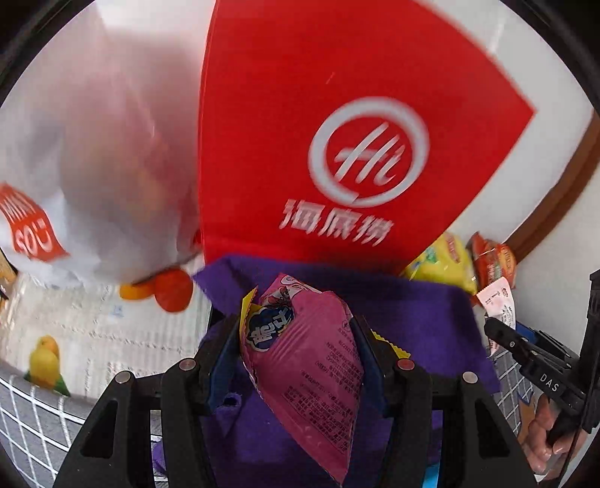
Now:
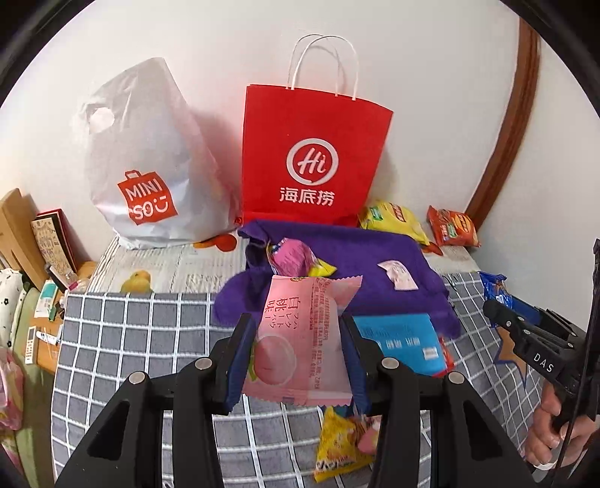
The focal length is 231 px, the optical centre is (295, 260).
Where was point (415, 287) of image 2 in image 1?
hidden
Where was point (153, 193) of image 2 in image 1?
[29, 215]
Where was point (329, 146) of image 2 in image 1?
[414, 130]
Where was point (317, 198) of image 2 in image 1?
[357, 230]
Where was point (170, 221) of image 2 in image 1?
[65, 263]
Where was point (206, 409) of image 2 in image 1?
on the gripper
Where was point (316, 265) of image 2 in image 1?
hidden
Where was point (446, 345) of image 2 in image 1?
hidden
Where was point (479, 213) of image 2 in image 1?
[524, 246]
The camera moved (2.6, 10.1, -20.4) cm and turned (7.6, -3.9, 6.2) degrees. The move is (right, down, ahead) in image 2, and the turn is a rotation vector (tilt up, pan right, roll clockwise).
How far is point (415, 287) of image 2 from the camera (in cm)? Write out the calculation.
In image 1: hidden, so can't triangulate
Depth ≈ 37.1 cm
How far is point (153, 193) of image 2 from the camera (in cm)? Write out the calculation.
In image 1: (29, 215)
Lens distortion: too large to triangulate
Depth ≈ 29.4 cm
